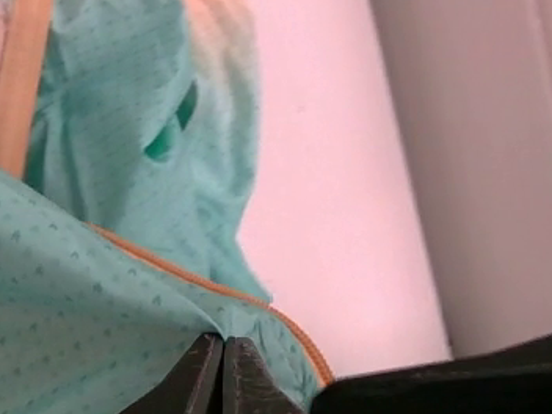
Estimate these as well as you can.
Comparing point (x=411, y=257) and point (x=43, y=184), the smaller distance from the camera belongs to point (x=43, y=184).
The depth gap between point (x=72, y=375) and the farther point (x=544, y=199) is 47.2 cm.
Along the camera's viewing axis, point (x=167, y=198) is 28.1 cm out.
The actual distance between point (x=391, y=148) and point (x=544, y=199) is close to 16.3 cm.
